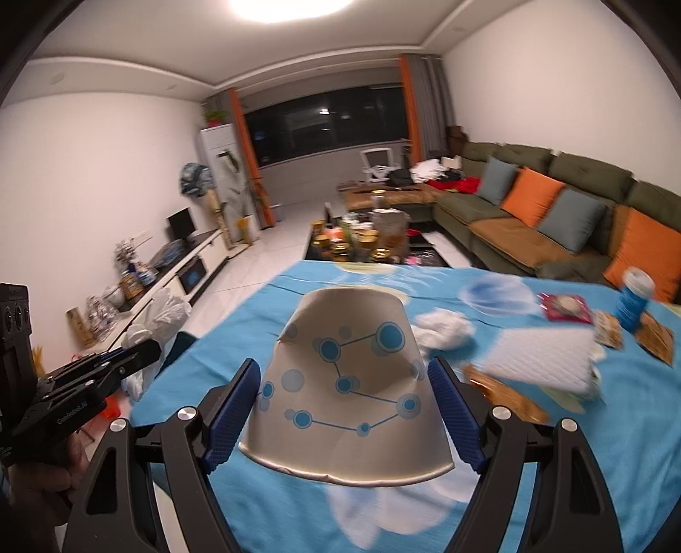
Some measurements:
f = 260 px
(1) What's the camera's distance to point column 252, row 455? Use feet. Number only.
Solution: 0.3
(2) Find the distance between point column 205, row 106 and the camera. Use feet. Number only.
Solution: 9.2
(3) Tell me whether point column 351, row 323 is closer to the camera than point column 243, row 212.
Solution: Yes.
